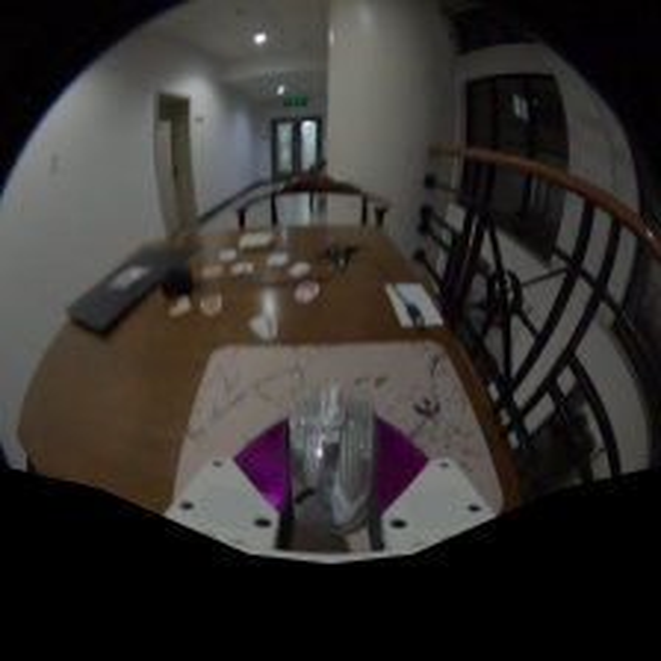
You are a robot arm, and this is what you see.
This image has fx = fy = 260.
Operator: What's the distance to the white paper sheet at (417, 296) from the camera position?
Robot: About 14.8in.
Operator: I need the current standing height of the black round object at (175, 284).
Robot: Its top is 1.3in up.
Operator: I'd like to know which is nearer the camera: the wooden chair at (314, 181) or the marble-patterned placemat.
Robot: the marble-patterned placemat
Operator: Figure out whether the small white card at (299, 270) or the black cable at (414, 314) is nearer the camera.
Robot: Closer: the black cable
